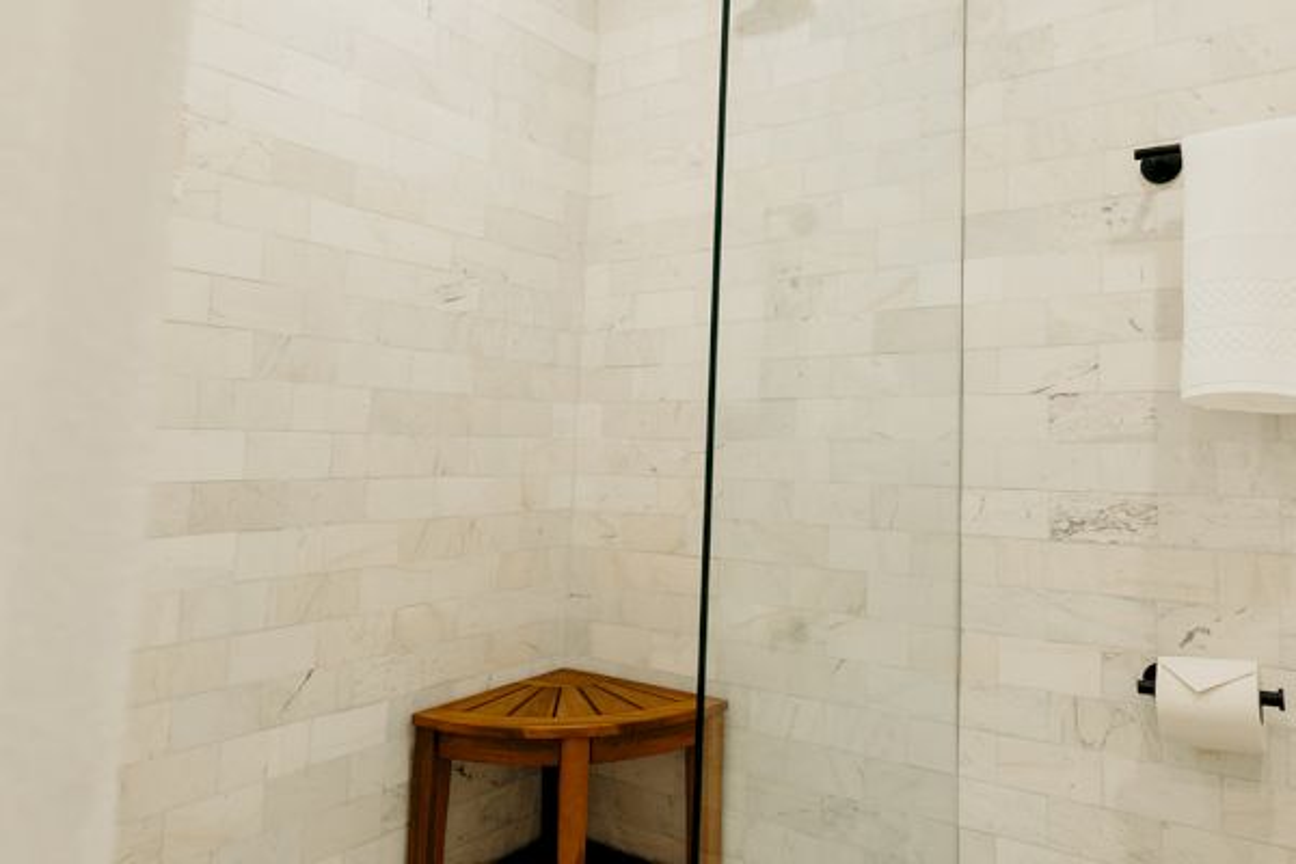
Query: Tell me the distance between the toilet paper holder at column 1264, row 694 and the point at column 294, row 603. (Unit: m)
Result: 1.073 m.
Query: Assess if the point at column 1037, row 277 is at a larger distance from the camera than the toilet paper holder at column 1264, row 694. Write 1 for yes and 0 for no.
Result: 1
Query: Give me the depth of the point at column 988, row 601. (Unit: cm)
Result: 130.3 cm.
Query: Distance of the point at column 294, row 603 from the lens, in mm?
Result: 1309 mm.
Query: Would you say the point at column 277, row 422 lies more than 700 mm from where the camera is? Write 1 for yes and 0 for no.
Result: 1
